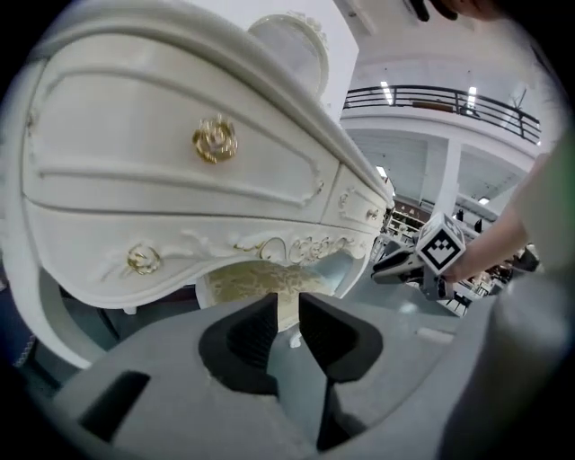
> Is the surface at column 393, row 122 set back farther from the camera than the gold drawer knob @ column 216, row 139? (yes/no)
yes
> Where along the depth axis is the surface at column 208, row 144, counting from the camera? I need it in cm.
The camera is 8.2cm from the surface at column 208, row 144.
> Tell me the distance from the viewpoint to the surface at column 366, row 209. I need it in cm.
Its depth is about 34.3cm.
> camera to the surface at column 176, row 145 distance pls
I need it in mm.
It's 67mm away.
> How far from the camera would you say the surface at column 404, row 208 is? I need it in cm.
The camera is 516.7cm from the surface at column 404, row 208.
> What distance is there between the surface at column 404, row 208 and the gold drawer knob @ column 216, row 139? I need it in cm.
~757.4cm
